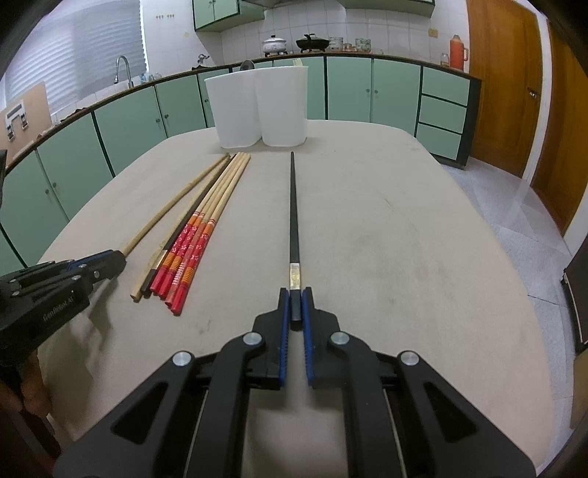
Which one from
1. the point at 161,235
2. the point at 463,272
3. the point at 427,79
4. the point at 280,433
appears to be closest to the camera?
the point at 280,433

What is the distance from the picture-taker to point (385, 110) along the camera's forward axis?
1.409 m

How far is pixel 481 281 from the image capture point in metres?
0.121

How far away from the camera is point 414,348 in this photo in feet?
0.323

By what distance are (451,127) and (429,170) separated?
62.08 inches

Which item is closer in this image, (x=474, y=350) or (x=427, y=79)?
(x=474, y=350)

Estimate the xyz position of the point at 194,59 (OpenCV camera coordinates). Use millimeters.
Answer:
(-1100, -1973, 1669)

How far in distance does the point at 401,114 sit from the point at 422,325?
5.780ft

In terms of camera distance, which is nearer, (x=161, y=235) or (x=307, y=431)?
(x=307, y=431)

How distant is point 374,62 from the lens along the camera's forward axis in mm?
1178

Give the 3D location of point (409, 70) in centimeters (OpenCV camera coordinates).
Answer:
(81.1, -120.5, 109.7)

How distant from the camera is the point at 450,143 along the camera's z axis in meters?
1.303

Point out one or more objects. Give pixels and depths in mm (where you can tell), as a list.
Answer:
- black chopstick (293, 205): 193 mm
- floor (515, 221)

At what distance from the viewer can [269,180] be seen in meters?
0.237

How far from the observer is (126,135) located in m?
1.052

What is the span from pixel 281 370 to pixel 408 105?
71.48 inches

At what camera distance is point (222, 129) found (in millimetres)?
314

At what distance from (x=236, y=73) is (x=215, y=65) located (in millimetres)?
2676
